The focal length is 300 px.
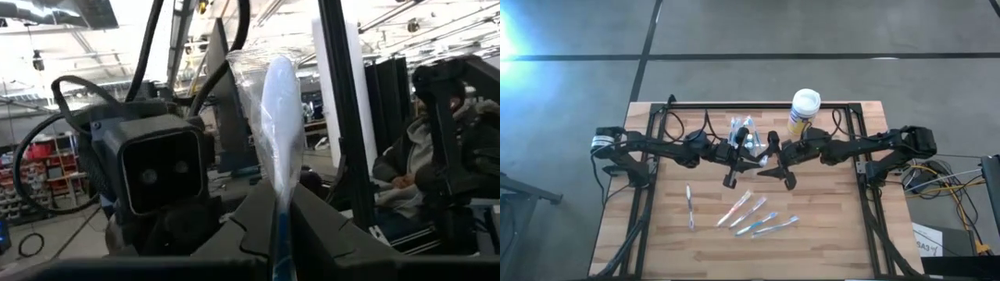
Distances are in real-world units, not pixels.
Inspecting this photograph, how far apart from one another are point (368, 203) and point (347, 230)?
574 mm

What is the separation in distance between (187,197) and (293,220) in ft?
0.33

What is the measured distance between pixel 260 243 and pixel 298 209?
2.3 cm

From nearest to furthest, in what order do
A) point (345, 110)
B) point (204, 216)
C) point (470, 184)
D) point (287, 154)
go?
point (287, 154), point (204, 216), point (345, 110), point (470, 184)

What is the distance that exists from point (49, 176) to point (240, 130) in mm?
4067

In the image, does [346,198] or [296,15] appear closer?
[346,198]

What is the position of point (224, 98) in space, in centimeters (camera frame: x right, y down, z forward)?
(-9.8, -16.0, 114.3)

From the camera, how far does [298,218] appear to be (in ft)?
0.27

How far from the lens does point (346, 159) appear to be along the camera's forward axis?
1.926 ft

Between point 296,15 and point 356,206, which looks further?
point 296,15

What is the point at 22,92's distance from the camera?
4.18 metres

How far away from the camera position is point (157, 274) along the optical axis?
3.6 centimetres

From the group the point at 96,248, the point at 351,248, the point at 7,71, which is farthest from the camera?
the point at 7,71

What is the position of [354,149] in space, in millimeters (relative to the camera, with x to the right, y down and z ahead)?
(204, 17, 583)

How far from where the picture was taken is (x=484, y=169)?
1.01 m

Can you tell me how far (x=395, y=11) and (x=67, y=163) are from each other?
5.30 meters

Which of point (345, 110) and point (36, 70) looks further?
point (36, 70)

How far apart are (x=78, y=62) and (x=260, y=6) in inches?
106.69

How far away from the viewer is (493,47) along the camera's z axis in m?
4.40

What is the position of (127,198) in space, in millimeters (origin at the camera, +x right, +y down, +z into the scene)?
(-65, 31, 158)

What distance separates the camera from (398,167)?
1.63 metres

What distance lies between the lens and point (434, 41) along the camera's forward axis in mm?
4496

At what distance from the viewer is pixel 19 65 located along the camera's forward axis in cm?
411.7
